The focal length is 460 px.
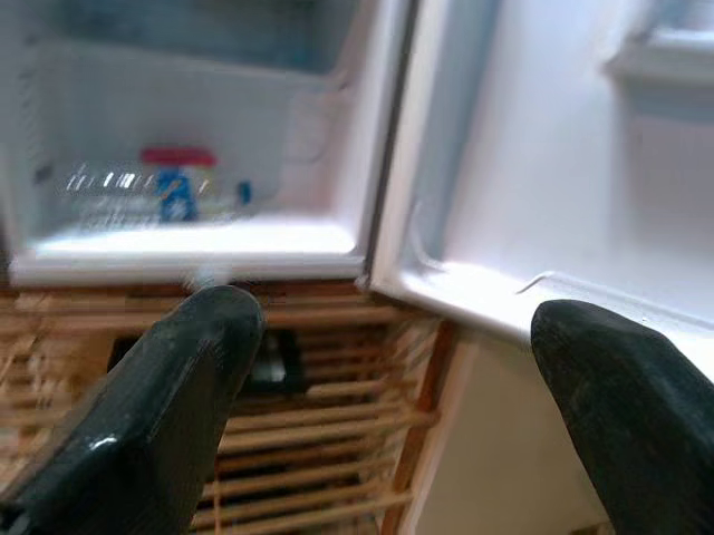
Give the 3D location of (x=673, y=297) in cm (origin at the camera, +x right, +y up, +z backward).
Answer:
(25.4, -2.5, -36.4)

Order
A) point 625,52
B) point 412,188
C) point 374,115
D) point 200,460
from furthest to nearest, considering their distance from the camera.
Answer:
point 374,115 → point 412,188 → point 625,52 → point 200,460

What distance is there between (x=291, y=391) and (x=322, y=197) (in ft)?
0.924

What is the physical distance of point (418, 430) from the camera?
0.689m

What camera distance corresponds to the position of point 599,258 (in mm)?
385

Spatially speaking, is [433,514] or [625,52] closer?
[625,52]

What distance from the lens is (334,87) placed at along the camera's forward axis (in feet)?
1.936

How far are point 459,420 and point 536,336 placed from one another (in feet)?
1.969

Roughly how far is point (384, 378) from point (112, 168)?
0.480m

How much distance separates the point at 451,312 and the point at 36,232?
0.417 m

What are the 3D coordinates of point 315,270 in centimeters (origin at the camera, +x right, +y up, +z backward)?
(-5.4, -0.4, -53.7)

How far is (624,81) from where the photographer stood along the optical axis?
33.9 centimetres

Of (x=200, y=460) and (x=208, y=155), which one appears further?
(x=208, y=155)

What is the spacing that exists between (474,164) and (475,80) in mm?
73

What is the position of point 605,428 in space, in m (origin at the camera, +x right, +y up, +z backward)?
(0.040, -0.027, -0.074)

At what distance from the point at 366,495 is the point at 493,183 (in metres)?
0.618

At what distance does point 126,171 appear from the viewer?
0.513 meters

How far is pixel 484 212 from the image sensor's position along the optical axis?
426 millimetres

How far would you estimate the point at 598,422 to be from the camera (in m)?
0.076

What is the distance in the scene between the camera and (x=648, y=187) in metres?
0.353

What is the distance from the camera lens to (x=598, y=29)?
336 millimetres

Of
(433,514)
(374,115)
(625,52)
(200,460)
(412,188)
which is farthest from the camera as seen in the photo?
(433,514)

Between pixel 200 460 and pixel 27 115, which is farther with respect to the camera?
pixel 27 115
